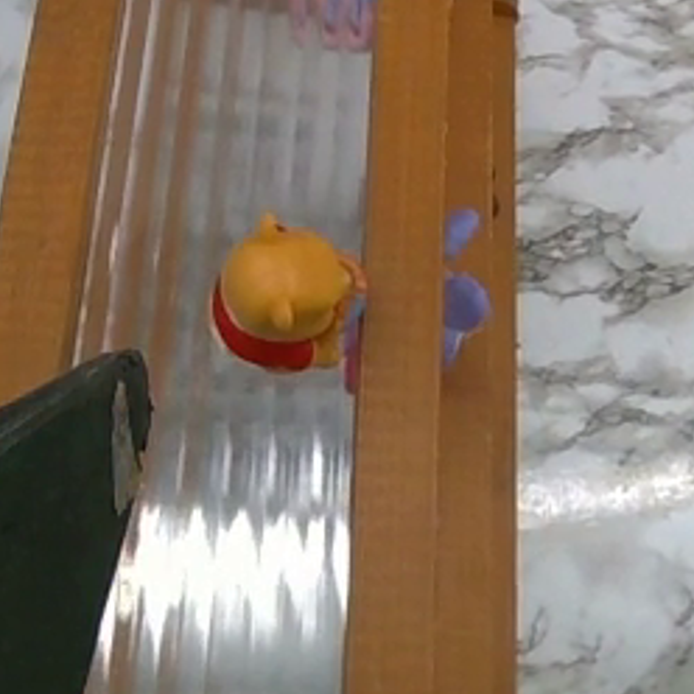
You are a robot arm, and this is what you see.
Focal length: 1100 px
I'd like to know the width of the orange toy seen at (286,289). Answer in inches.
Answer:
Approximately 1.1 inches
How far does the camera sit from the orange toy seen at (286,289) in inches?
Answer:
Approximately 8.5 inches
